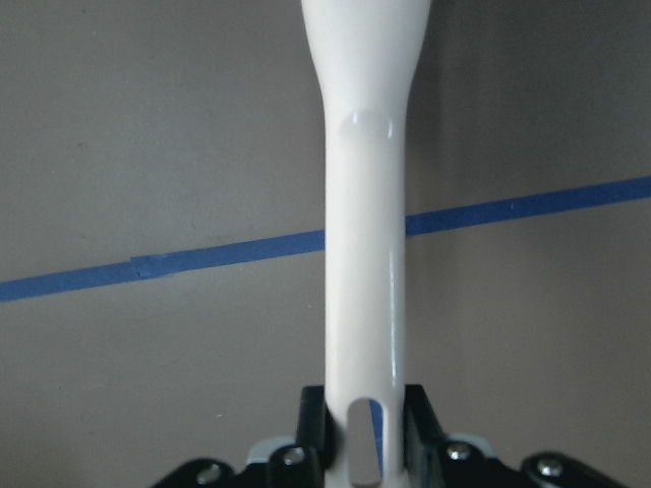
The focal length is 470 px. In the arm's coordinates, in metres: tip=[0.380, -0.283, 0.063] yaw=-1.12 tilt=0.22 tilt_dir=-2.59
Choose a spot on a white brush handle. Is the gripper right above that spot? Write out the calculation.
White brush handle: pixel (364, 41)
Where the gripper would land: (363, 417)
Offset right in the picture ~ 0.001 m
Offset up in the picture ~ 0.119 m
Picture right, in the arm's axes = (cos(yaw), sin(yaw)) = (cos(-1.12), sin(-1.12)) = (0.436, -0.900)
Picture up, in the arm's axes = (-sin(yaw), cos(yaw)) = (0.900, 0.436)
Move = offset right * picture right + offset up * picture up = 0.001 * (0.436, -0.900) + 0.119 * (0.900, 0.436) = (0.108, 0.051) m
Target = tip + move = (0.380, -0.283) + (0.108, 0.051) = (0.488, -0.232) m
Distance to move = sqrt(0.108**2 + 0.051**2) = 0.119 m
Lined up (within 0.02 m)? 0.119 >= 0.02, so no
